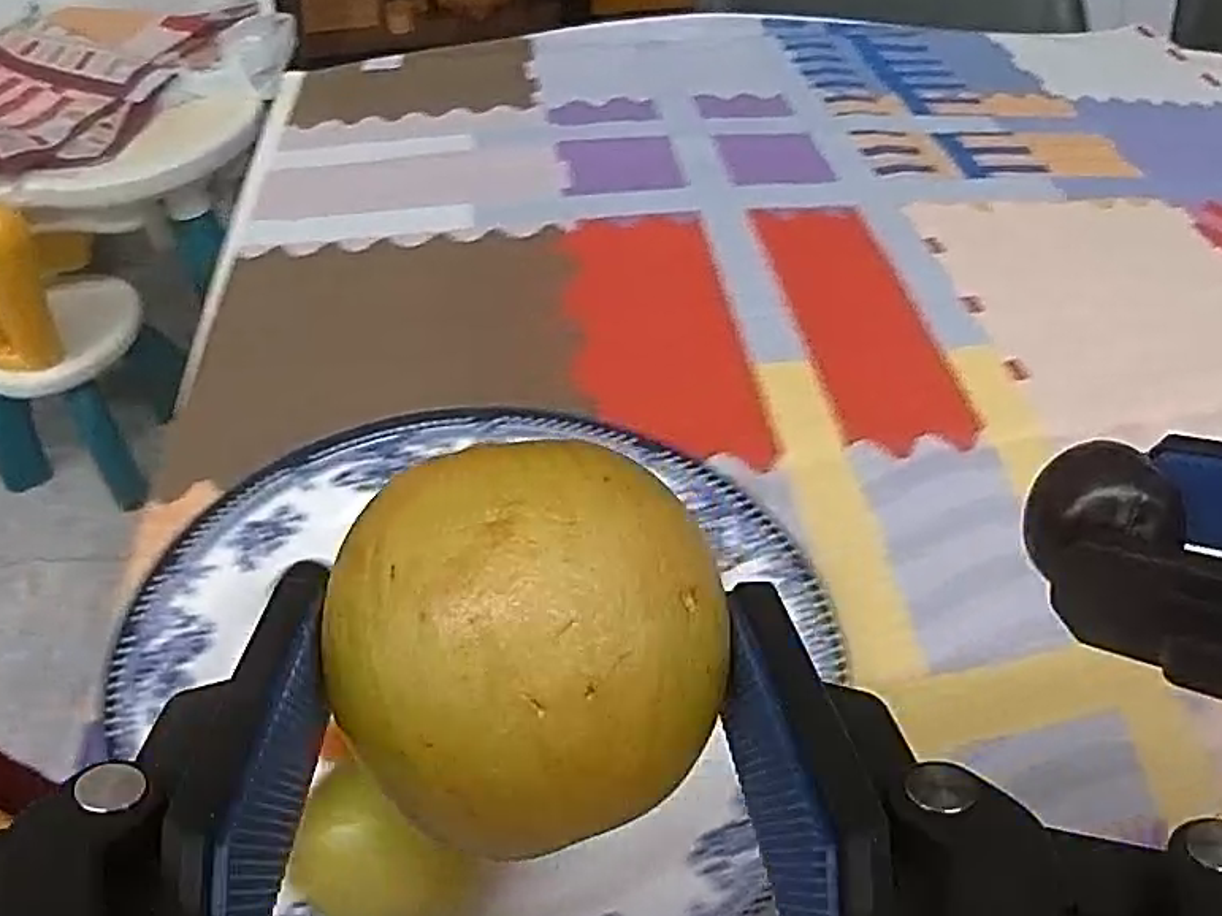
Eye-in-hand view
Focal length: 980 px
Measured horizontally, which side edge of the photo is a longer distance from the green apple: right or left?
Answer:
right
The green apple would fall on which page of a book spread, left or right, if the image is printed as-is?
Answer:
left
